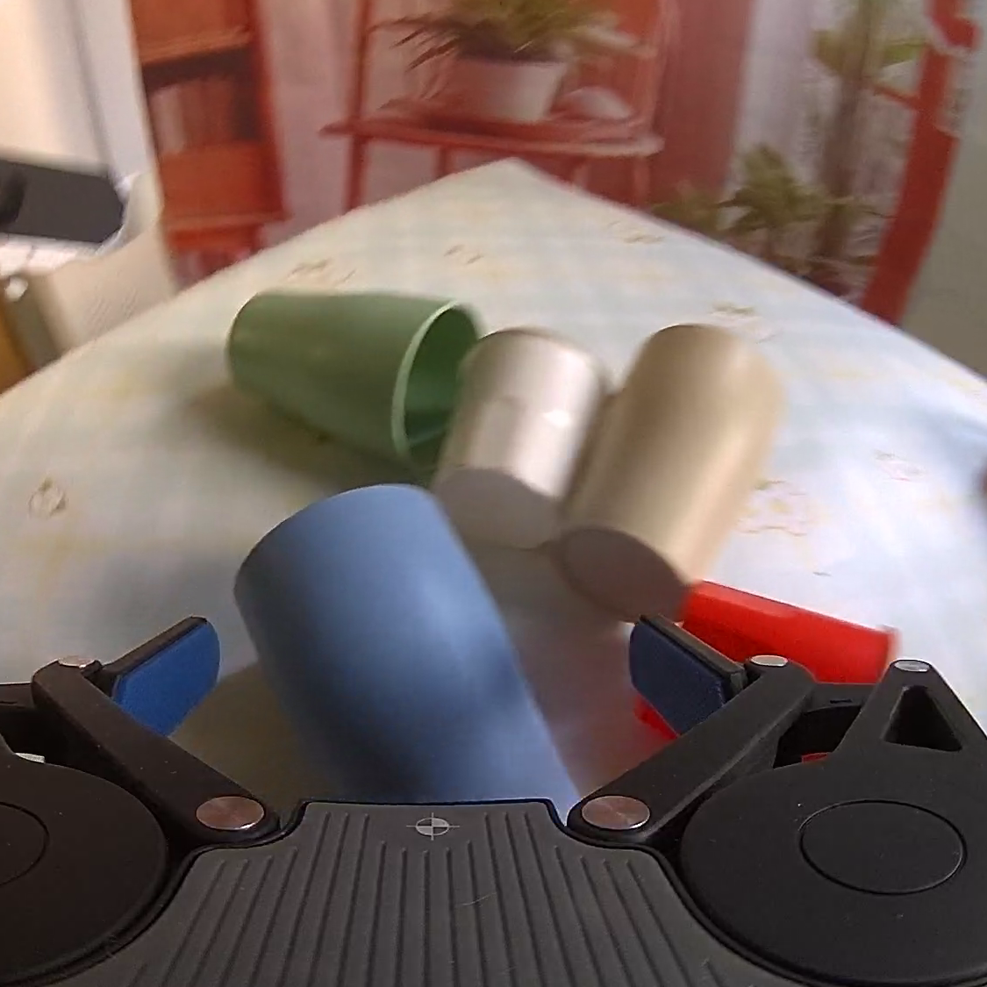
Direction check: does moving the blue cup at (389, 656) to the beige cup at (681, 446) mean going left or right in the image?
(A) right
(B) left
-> A
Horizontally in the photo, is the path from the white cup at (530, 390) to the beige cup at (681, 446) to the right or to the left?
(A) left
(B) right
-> B
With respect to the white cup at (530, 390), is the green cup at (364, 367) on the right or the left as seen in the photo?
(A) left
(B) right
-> A
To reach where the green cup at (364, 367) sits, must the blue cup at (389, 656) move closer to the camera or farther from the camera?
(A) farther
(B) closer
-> A
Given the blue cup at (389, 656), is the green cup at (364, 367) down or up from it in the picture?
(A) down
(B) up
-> B
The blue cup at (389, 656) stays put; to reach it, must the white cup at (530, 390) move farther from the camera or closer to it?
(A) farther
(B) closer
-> B
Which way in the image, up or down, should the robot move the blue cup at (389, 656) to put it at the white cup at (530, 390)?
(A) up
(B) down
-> A
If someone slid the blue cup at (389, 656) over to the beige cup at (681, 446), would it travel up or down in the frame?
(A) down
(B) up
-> B
